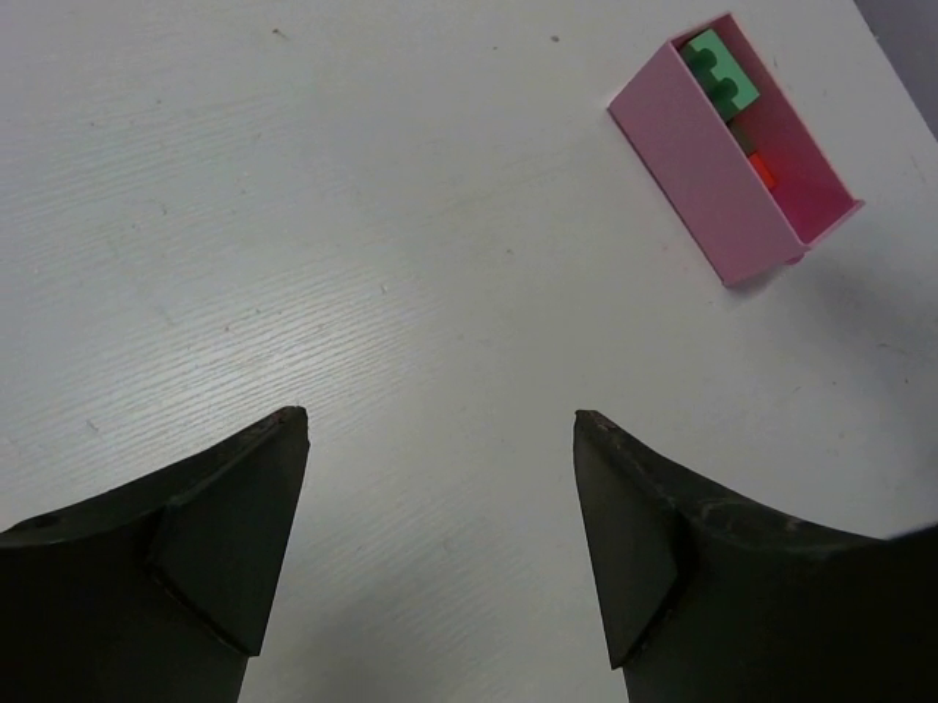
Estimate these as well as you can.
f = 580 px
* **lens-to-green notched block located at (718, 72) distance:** 39.4 centimeters
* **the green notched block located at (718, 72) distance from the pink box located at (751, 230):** 11.2 centimeters
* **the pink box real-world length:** 16.5 centimeters
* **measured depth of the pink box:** 39.4 centimeters
